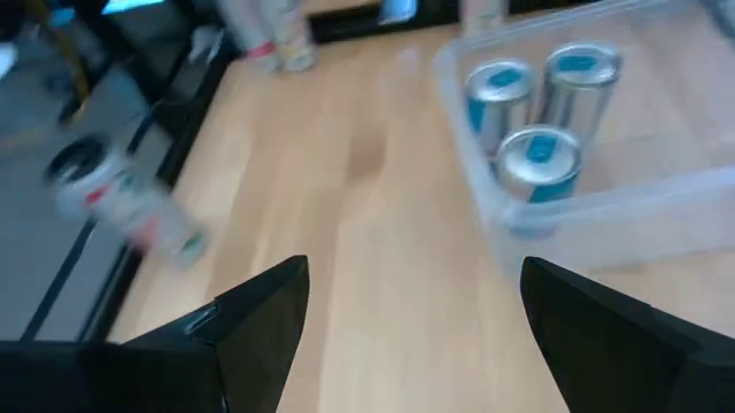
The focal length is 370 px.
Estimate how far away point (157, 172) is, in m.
0.502
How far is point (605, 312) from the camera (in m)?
0.070
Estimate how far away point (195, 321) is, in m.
0.067
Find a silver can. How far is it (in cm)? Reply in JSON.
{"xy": [582, 64], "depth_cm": 27.8}
